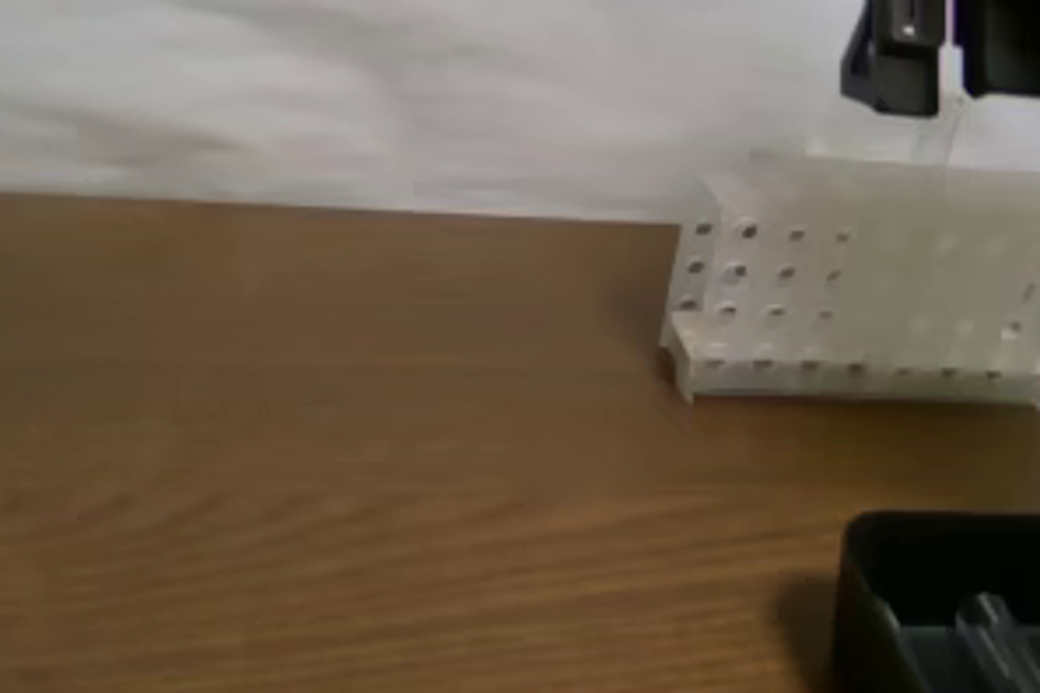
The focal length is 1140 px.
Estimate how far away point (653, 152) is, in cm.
64.2
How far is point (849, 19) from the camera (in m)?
0.616
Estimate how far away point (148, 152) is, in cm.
60.9
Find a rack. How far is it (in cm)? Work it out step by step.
Location: (894, 285)
Edge pixels: (887, 396), (894, 161)
Span in pixels = √((894 − 887)² + (396 − 161)²) = 235 px
Real span ≈ 10.4 cm
Distance = focal length × real span ÷ span in pixels = 1140 × 10.4 ÷ 235 = 50.5 cm
